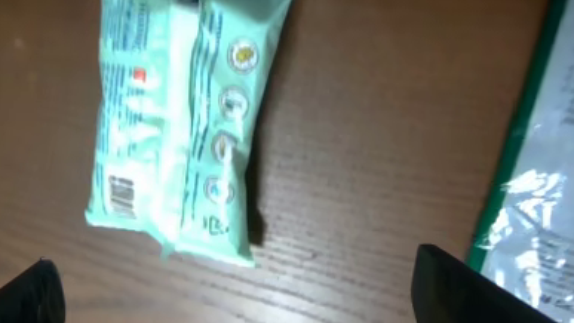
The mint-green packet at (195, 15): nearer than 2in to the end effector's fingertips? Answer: no
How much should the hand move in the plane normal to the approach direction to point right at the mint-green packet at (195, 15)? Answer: 0.5in left, 1.2in up
